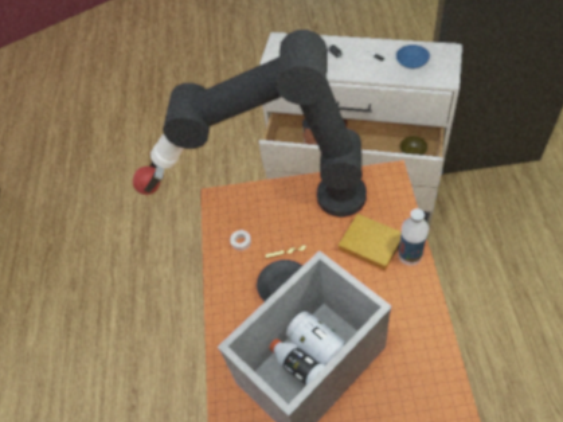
- further back: the box located at (371, 242) or the jar located at (315, 338): the box
- nearer item, the spot at (254, 360) vs the spot at (374, 222): the spot at (254, 360)
- closer to viewer the spot at (483, 125) vs the bottle located at (413, 238): the bottle located at (413, 238)
